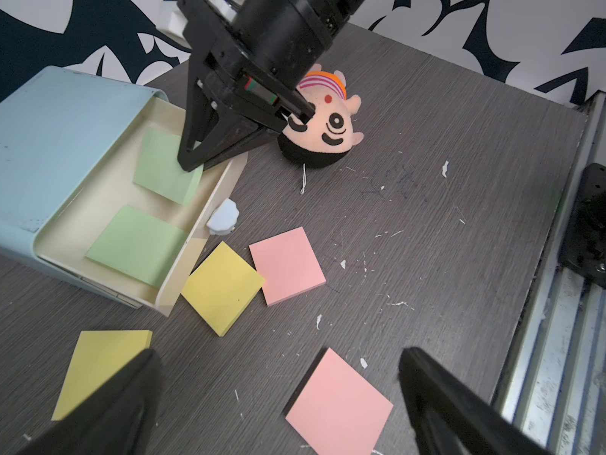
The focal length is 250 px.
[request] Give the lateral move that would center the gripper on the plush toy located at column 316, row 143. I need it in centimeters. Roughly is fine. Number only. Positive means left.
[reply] -6
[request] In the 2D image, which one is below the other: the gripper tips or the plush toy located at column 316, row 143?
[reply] The gripper tips
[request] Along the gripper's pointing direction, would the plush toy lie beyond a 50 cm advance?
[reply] No
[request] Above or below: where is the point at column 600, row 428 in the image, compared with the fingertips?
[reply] Below
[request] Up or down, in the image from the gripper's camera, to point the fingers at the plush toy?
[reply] up
